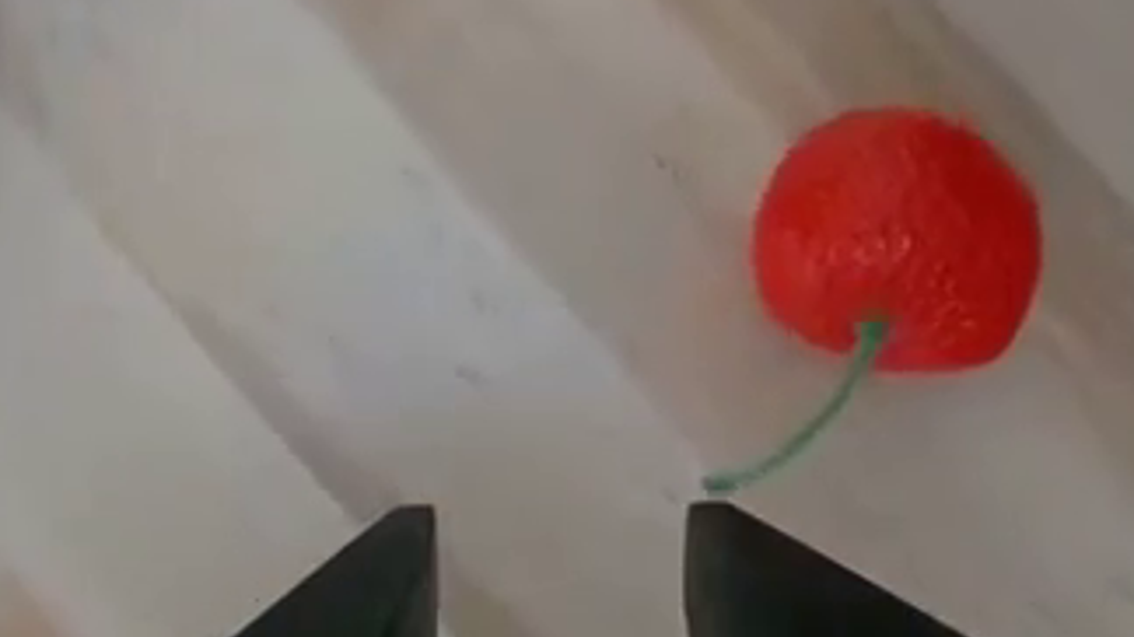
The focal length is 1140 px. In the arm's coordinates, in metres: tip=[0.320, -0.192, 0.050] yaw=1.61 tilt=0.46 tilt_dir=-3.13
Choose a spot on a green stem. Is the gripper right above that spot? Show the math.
Green stem: at (771, 463)
Where the gripper would land: (526, 520)
Error right in the picture ≈ 0.038 m
Error up in the picture ≈ 0.009 m
Picture right, in the arm's axes = (cos(yaw), sin(yaw)) = (cos(1.61), sin(1.61)) = (-0.039, 0.999)
Picture up, in the arm's axes = (-sin(yaw), cos(yaw)) = (-0.999, -0.039)
Move = error right × picture right + error up × picture up = 0.038 × (-0.039, 0.999) + 0.009 × (-0.999, -0.039) = (-0.010, 0.038) m
Goal = tip + move = (0.320, -0.192) + (-0.010, 0.038) = (0.310, -0.154) m
Distance to move = √((-0.010)² + 0.038²) = 0.039 m
Lined up (within 0.02 m)? 0.039 ≥ 0.02, so no
